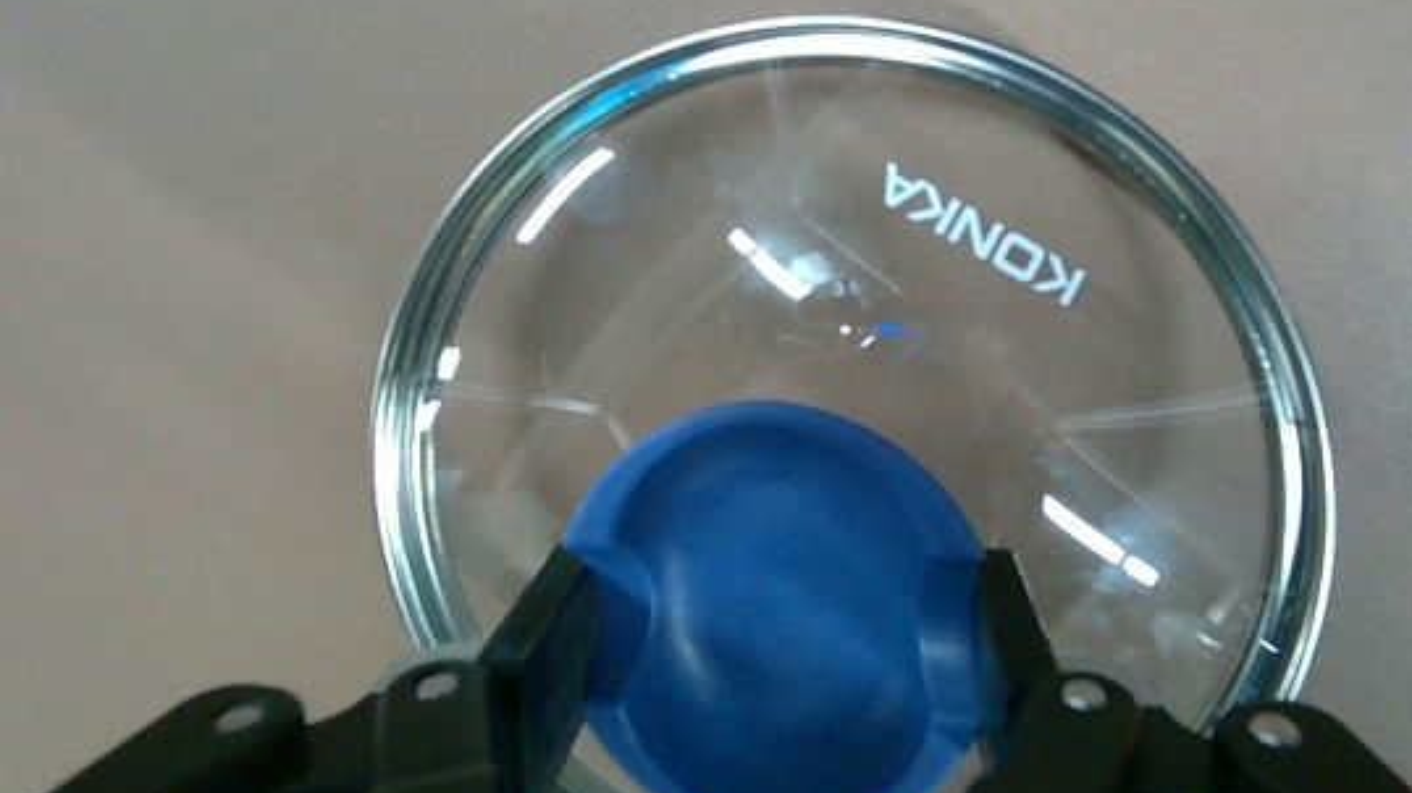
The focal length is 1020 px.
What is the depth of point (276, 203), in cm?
22.6
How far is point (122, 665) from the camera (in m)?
0.26
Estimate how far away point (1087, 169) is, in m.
0.18
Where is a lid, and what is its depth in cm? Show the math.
Position in the image: (814, 311)
Edges: (409, 630), (1249, 244)
Apparent size = √((1249 - 409)² + (630 - 244)²) = 924 px
Physical size ≈ 16.0 cm
Distance from the camera = focal length × physical size / apparent size = 1020 × 16.0 / 924 = 17.7 cm
